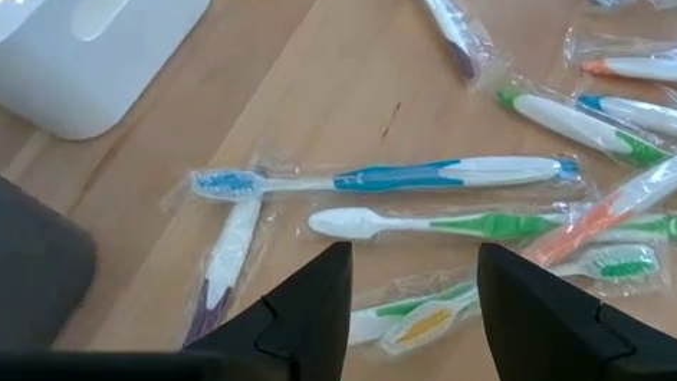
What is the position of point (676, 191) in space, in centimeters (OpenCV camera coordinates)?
(16.3, 0.1, 21.2)

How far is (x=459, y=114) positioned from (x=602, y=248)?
0.095 m

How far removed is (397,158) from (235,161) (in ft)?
0.271

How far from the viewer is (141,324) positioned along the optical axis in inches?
8.46

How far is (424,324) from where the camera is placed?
0.628 ft

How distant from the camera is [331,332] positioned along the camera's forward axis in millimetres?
80

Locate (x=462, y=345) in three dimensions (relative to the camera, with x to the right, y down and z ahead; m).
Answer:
(0.054, 0.067, 0.199)

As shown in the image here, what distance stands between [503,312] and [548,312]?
18 mm

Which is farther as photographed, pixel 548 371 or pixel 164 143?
pixel 164 143

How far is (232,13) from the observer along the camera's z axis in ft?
0.905

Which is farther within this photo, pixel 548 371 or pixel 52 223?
pixel 52 223

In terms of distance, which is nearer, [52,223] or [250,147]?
[52,223]

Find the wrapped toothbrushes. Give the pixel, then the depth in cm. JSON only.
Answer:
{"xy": [381, 177], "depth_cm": 22.0}

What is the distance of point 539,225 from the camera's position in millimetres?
206

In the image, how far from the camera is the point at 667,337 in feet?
0.201

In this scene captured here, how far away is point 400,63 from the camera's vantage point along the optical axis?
25.5 cm

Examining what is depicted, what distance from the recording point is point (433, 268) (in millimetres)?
211

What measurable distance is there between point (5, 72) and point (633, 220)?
0.273 meters
